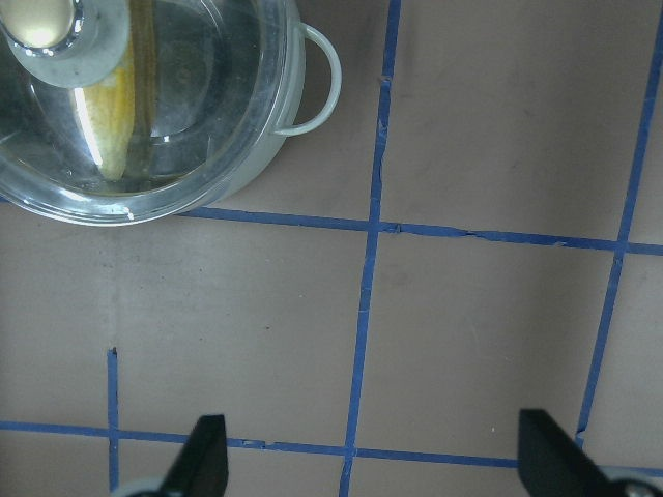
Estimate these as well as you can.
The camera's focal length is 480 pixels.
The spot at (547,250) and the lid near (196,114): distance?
Somewhere around 338 mm.
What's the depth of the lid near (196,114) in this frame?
About 379 mm.
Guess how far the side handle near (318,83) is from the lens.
Approximately 426 mm.
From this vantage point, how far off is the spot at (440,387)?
Roughly 484 mm from the viewpoint.
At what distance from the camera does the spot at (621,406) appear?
488 mm from the camera.
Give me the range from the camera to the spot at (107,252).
Looks like 458 mm.
